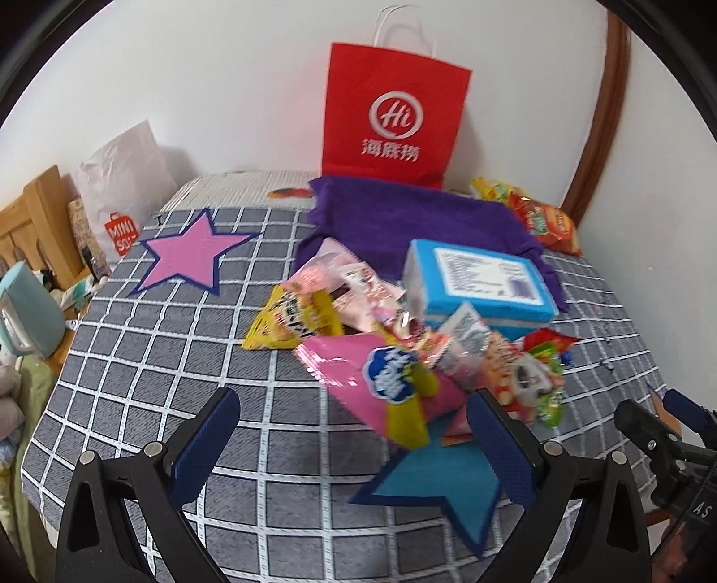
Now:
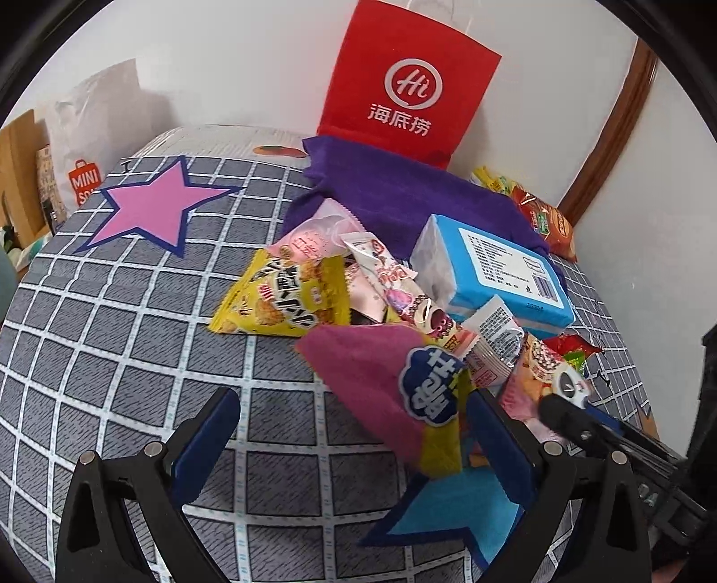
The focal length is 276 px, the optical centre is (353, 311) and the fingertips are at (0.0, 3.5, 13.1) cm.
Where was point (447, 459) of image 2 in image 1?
[414, 432]
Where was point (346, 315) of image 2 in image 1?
[339, 330]
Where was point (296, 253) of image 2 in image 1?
[304, 285]
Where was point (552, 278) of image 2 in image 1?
[532, 278]
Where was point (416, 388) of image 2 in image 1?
[376, 376]
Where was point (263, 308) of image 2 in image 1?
[279, 330]
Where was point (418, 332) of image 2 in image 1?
[385, 338]
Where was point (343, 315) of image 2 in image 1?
[337, 330]
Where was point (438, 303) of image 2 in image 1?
[417, 314]
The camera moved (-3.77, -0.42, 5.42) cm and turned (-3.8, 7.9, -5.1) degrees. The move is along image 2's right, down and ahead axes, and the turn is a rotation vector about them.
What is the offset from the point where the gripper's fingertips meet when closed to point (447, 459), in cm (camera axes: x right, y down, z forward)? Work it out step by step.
Same point in image 1: (414, 432)
Lens distortion: too large to triangulate
Depth by eye ≈ 11.2 cm
Right of the camera ≈ 4.5 cm
Down from the camera ≈ 7.0 cm
Offset = (right, down, depth) - fingertips = (4.5, 7.0, 11.2) - (0.0, 3.5, 13.1) = (4.5, 3.5, -1.9) cm
Between the fingers? no
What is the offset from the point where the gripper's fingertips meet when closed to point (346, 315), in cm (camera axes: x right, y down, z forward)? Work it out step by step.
Same point in image 1: (339, 330)
Lens distortion: small
Corrected for the turn = (339, 330) rotated by (3.8, -7.9, 5.1) degrees = (300, 309)
Disparity in x = 300 - 346 = -46 px
Pixels from centre = 300 - 353 = -53 px
Depth = (focal length * move right - pixels from centre * move ahead) / disparity = (276 * (-3.77) - (-53) * 5.42) / (-46) = (-1040.52 - (-287.26)) / (-46) = -753.26 / (-46) = 16.4 cm
Right of the camera = (x - centre x) * depth / focal length = (346 - 353) * 16.4 / 276 = -0.4 cm
Down from the camera = (y - centre y) * depth / focal length = (315 - 311) * 16.4 / 276 = 0.2 cm
Offset = (right, down, depth) - fingertips = (-0.4, 0.2, 16.4) - (0.0, 3.5, 13.1) = (-0.4, -3.3, 3.3) cm
Between the fingers? no
